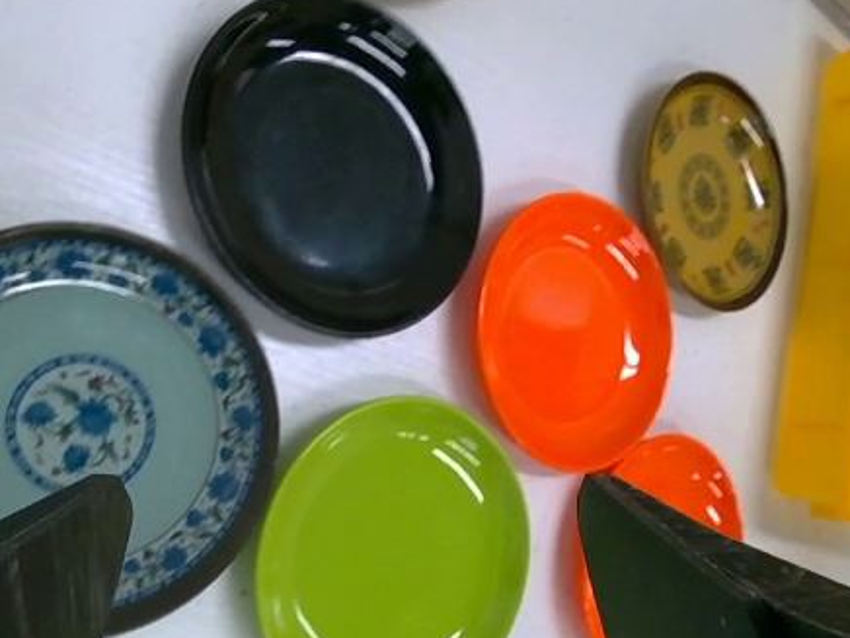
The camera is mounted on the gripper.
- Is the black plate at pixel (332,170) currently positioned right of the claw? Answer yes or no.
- No.
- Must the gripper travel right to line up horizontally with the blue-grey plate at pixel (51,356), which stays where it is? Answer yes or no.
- No.
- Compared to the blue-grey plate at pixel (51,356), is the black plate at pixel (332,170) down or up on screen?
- Up.
